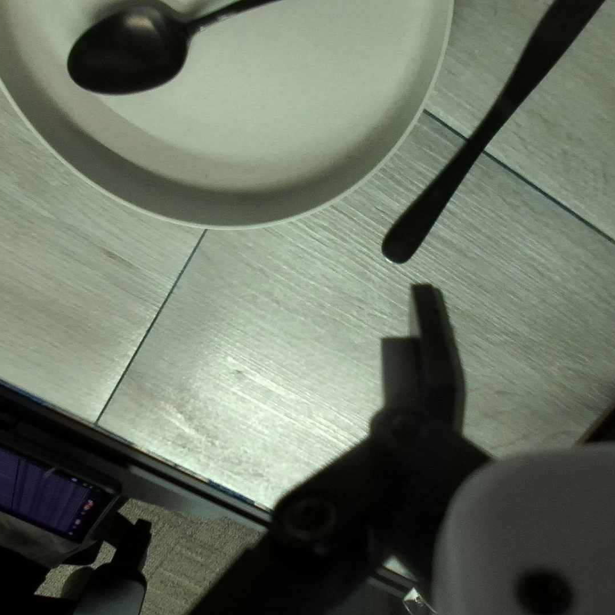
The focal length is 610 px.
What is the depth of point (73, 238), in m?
0.39
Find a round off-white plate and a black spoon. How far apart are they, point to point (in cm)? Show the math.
Round off-white plate: pixel (235, 148), depth ≈ 37.1 cm
Black spoon: pixel (414, 221), depth ≈ 39.2 cm
Difference in the image plane ≈ 11.7 cm
Depth difference = 39.2 − 37.1 = 2.1 cm
Total distance = √(difference in the image plane² + depth difference²) = √(11.7² + 2.1²) = 11.9 cm
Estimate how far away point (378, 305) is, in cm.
41.6
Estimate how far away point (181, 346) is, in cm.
42.5
